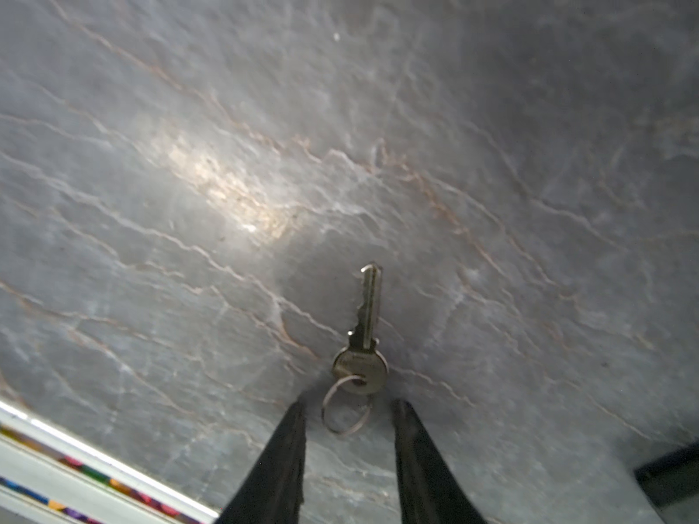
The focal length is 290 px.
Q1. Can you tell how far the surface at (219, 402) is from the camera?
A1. Approx. 3.9 inches.

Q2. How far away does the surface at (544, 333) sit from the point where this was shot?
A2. Approx. 3.3 inches.

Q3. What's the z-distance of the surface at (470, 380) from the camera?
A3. Approx. 3.6 inches.

